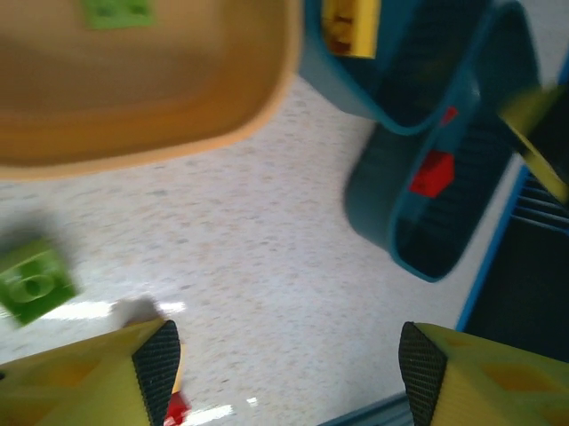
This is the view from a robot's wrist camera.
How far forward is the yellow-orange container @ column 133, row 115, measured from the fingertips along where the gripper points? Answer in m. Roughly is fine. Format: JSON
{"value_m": 0.13}
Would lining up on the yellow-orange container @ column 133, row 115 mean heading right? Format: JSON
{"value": false}
